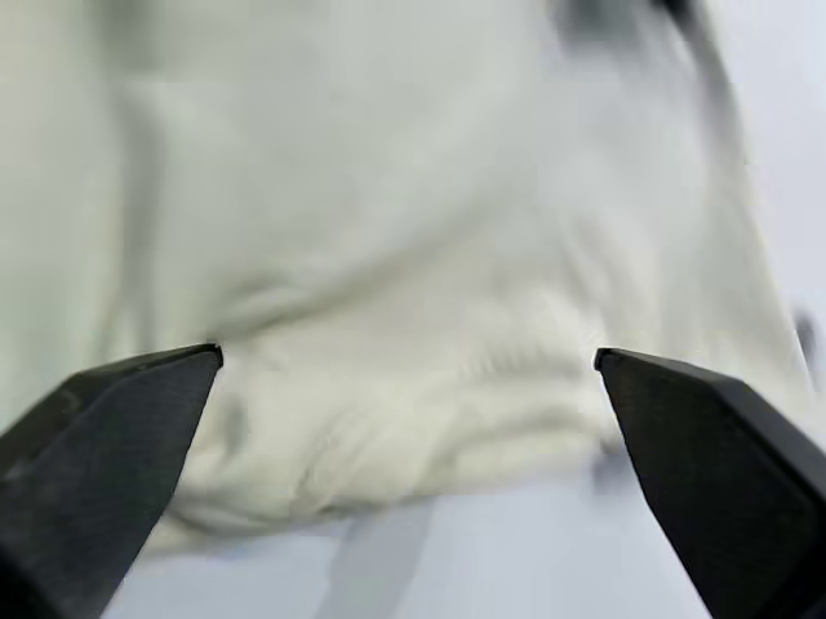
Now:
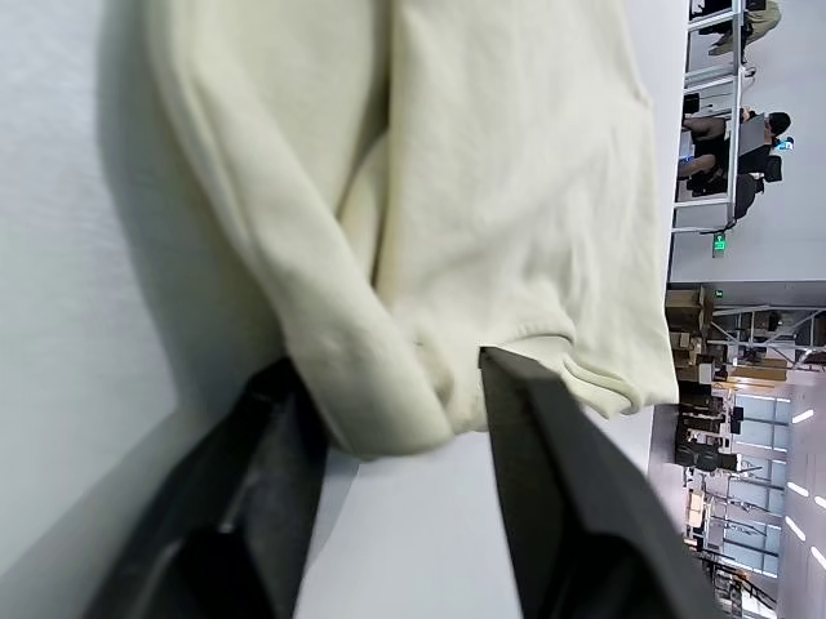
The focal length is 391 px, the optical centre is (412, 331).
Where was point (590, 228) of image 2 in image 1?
[563, 209]
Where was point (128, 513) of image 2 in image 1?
out of view
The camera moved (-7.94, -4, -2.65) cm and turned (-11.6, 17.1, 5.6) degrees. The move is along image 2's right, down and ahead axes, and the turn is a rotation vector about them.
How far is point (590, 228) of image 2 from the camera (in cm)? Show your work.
Match in image 1: (563, 209)
Lens distortion: small
Without the rotation = (563, 209) rotated by (11.6, -17.1, -5.6) degrees = (430, 117)
Parallax in x = 430 − 590 = -160 px
Pixels from centre = 430 − 412 = 18 px
Depth = (focal length × move right − pixels from centre × move ahead) ÷ parallax = (391 × (-7.94) − 18 × (-2.65)) ÷ (-160) = (-3104.54 − (-47.7)) ÷ (-160) = -3056.84 ÷ (-160) = 19.1 cm
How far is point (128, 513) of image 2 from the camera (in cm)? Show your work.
Match in image 1: out of view, so can't triangulate
Estimated depth ≈ 6.5 cm
